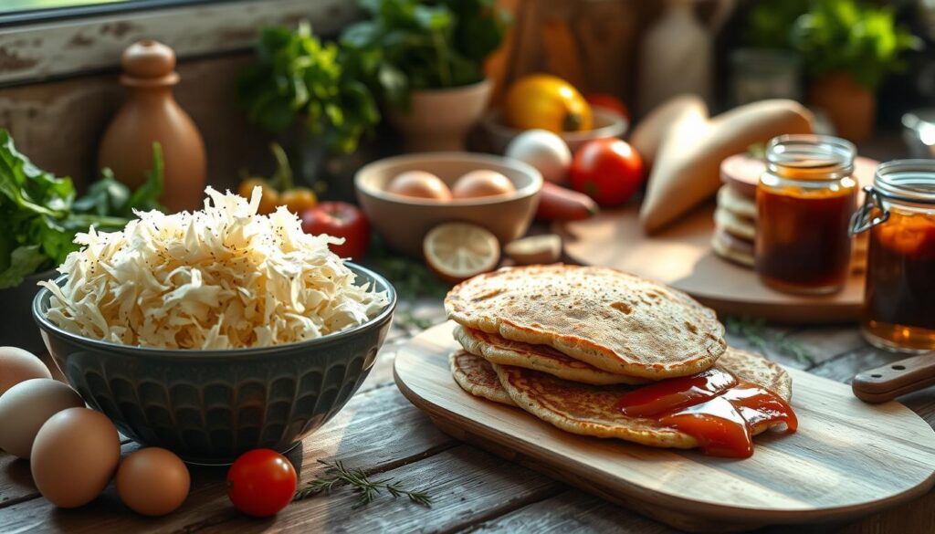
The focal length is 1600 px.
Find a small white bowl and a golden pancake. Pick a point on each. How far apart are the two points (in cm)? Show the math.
Small white bowl: pixel (434, 213), depth ≈ 132.9 cm
Golden pancake: pixel (603, 402), depth ≈ 98.4 cm
Difference across the image ≈ 16.9 cm
Depth difference = 132.9 − 98.4 = 34.5 cm
Straight-line distance = √(difference across the image² + depth difference²) = √(16.9² + 34.5²) = 38.4 cm
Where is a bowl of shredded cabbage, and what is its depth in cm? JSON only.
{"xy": [215, 329], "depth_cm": 90.4}
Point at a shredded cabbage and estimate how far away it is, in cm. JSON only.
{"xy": [208, 279], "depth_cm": 92.1}
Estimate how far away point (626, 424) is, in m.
0.958
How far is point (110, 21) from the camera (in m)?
1.320
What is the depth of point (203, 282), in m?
0.920
